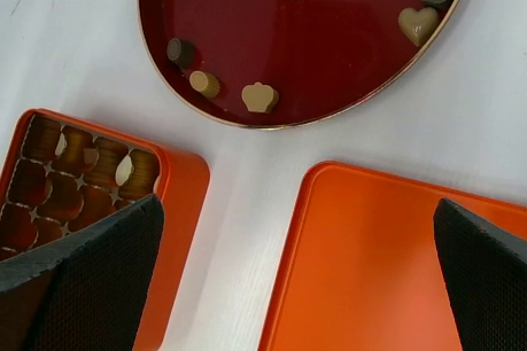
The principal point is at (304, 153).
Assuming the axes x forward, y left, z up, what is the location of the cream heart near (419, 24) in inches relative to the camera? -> [12.6, -3.2, 3.6]
